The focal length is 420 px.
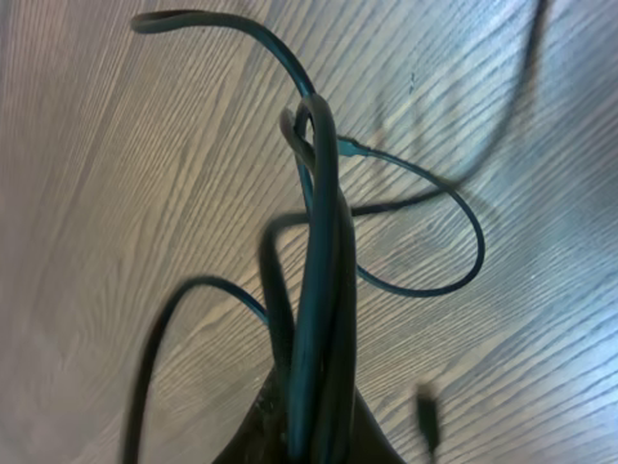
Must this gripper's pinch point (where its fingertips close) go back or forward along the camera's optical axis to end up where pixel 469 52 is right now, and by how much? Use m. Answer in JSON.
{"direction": "forward", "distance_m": 0.151}

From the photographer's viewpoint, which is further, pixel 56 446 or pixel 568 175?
pixel 56 446

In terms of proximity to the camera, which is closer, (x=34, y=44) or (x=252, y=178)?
(x=252, y=178)

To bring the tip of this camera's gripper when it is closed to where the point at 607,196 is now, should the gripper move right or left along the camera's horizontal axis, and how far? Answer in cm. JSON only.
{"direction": "right", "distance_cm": 17.0}

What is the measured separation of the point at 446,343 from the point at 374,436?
27.8cm

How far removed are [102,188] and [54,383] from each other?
411 mm

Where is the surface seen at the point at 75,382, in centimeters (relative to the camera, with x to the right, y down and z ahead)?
(-35.5, 22.8, 64.4)

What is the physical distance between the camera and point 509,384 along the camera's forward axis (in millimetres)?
303

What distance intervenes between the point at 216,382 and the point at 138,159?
0.835 ft

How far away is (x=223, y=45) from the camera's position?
327mm

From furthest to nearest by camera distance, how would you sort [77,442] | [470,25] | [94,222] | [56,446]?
[56,446] → [77,442] → [94,222] → [470,25]

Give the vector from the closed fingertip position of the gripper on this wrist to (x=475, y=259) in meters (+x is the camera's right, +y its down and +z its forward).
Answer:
(0.113, -0.015, 0.190)

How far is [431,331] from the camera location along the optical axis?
32.0 cm

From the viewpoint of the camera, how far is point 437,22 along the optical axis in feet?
0.816

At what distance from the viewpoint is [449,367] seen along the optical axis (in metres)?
0.322

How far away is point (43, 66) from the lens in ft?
1.443

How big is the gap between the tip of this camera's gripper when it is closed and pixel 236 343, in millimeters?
357

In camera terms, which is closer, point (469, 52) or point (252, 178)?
point (469, 52)

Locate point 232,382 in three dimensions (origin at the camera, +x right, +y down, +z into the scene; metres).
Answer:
(-0.083, 0.163, 0.459)

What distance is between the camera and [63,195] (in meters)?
0.497

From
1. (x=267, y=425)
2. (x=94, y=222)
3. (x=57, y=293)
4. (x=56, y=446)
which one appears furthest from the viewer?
(x=56, y=446)

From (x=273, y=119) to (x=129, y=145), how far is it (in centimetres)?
17.4

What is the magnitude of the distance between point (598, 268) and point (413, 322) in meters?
0.131

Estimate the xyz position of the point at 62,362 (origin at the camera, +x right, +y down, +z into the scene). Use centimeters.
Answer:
(-37.5, 19.9, 64.4)

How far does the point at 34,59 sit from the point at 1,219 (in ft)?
0.852

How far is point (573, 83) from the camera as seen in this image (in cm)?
22.6

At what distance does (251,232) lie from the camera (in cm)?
37.5
